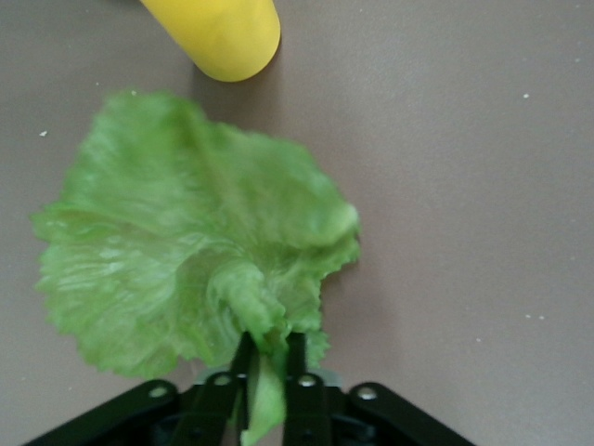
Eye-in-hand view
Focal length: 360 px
Report the depth value at point (433, 175). Roughly is fine.
=> Depth: 16 centimetres.
Which is farther from the spot the photo was taken from, point (41, 58) or point (383, 127)?
=> Point (41, 58) sits farther back.
Estimate depth: the lettuce leaf at (200, 245). Roughly is fine.
=> 16 centimetres or so.
Camera-to-point (19, 322) range? Roughly is fine.
=> Depth: 19 centimetres.
Out of point (184, 400) and point (560, 379), which is closer in?
=> Pretty sure it's point (184, 400).
Estimate the camera's range to point (280, 398). Roughly is fine.
=> It's about 14 centimetres away.
How far off is point (433, 175) from the lettuce leaf at (200, 245)? Roughly is fine.
=> ~11 centimetres
